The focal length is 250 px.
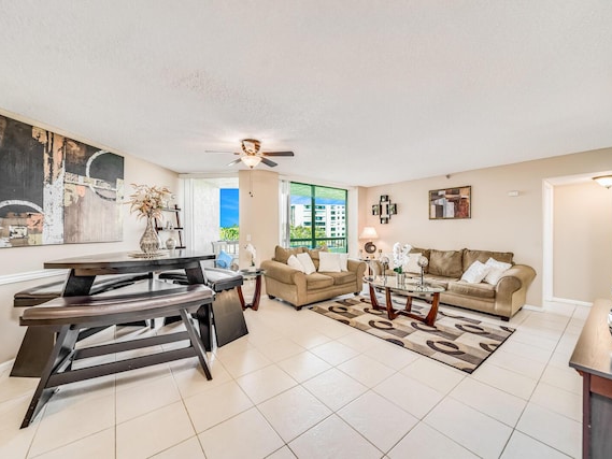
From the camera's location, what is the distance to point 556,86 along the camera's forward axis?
6.43ft

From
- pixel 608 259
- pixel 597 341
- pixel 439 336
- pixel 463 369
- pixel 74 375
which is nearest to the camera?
pixel 597 341

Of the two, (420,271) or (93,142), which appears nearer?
(93,142)

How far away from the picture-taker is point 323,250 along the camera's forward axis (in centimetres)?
496

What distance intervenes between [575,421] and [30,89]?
15.5 ft

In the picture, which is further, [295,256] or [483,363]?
[295,256]

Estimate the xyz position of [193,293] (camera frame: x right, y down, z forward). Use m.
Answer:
(-0.95, 0.54, 2.09)

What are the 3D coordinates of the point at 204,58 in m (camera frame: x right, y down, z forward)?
(-0.69, -1.16, 1.69)

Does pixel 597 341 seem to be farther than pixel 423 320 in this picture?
No

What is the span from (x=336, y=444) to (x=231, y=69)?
257cm

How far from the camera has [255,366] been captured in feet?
7.60

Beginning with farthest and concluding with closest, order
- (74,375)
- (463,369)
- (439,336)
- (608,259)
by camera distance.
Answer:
(608,259)
(439,336)
(463,369)
(74,375)

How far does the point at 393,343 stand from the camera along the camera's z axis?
274 centimetres

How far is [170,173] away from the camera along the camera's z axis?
4.82 m

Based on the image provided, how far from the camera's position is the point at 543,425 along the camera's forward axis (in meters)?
1.61

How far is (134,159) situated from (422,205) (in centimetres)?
551

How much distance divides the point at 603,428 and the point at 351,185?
19.0 ft

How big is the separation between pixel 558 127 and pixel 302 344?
12.3 feet

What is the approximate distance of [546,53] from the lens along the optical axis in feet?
5.23

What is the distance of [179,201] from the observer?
5063mm

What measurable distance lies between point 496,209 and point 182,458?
534 centimetres

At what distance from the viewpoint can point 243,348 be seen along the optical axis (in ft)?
8.72

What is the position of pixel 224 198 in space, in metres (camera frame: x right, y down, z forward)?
(-2.14, -0.82, 6.48)
